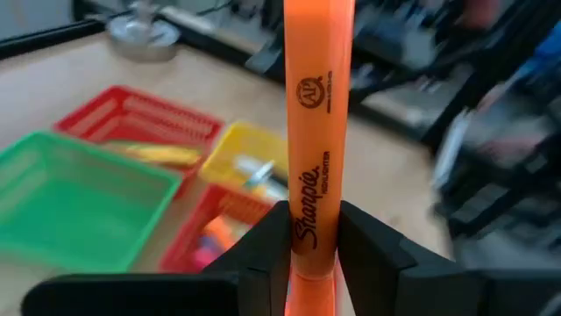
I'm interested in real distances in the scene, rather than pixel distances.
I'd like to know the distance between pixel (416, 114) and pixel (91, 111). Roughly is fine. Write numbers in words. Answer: six hundred sixty-eight millimetres
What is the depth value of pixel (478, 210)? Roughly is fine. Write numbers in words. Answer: six hundred seventy-eight millimetres
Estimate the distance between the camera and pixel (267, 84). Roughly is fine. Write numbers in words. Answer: six hundred six millimetres
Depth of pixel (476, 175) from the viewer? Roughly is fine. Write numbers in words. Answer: six hundred twenty-eight millimetres
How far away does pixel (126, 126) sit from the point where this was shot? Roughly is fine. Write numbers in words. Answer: three hundred eighty-four millimetres
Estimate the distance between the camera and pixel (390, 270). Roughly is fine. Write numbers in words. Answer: sixty millimetres
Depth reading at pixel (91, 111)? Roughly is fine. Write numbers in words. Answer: three hundred thirty-nine millimetres
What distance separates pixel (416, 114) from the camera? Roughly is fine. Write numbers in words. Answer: six hundred ninety-seven millimetres
